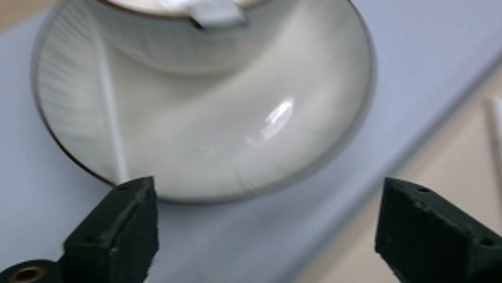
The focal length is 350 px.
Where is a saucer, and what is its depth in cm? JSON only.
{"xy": [226, 134], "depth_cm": 19.6}
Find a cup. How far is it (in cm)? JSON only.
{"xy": [173, 44], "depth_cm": 15.1}
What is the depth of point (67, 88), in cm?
19.3
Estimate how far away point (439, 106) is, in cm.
21.6
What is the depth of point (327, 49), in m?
0.210
